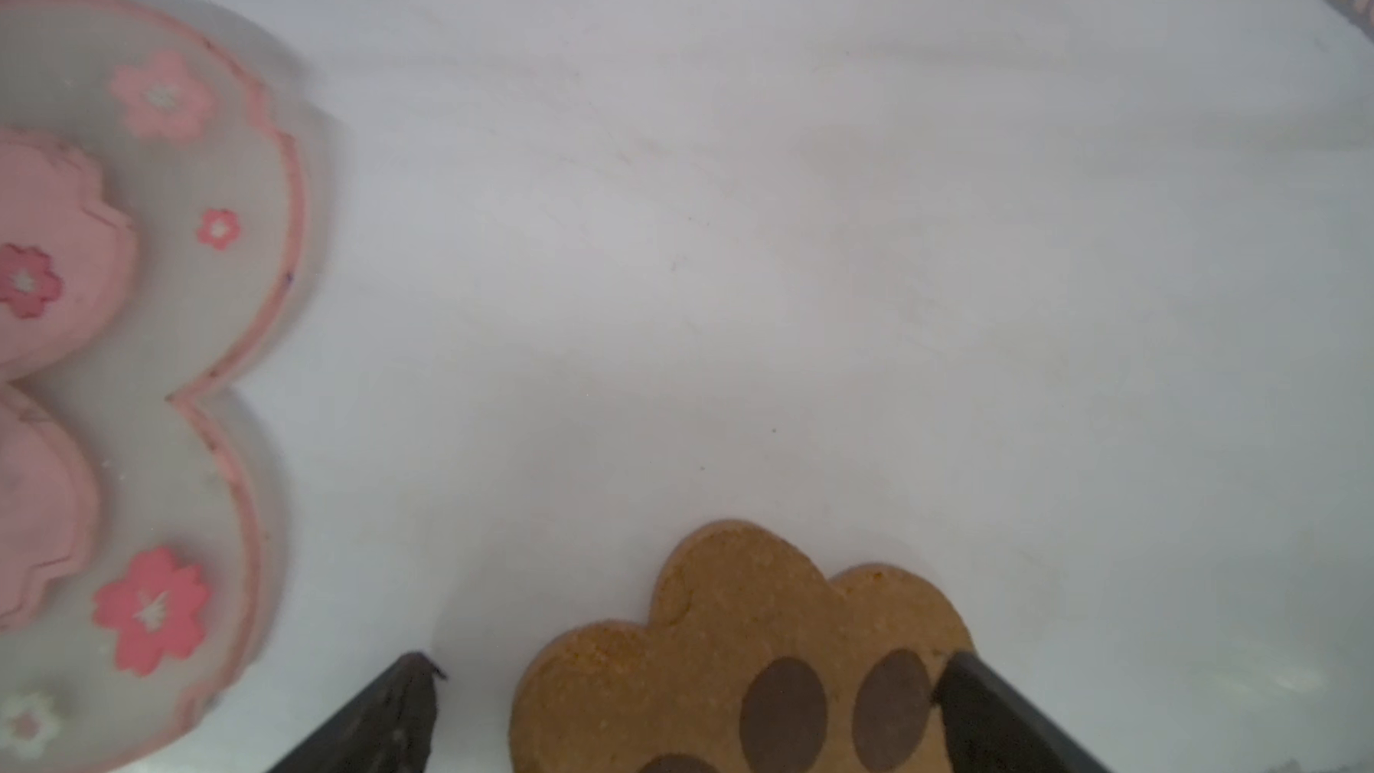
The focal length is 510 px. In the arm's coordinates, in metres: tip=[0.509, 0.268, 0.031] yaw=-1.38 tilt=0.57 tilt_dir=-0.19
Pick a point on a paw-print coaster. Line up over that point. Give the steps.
Paw-print coaster: pixel (731, 719)
Going straight down, the gripper lands at: (665, 657)
Error right in the picture ≈ 0.014 m
Error up in the picture ≈ -0.013 m
Picture right, in the arm's axes = (cos(yaw), sin(yaw)) = (cos(-1.38), sin(-1.38)) = (0.190, -0.982)
Picture up, in the arm's axes = (-sin(yaw), cos(yaw)) = (0.982, 0.190)
Move = error right × picture right + error up × picture up = 0.014 × (0.190, -0.982) + (-0.013) × (0.982, 0.190) = (-0.010, -0.016) m
Goal = tip + move = (0.509, 0.268) + (-0.010, -0.016) = (0.499, 0.252) m
Length of the move = √((-0.010)² + (-0.016)²) = 0.019 m
Lined up before moving (within 0.02 m)? 0.019 < 0.02, so yes
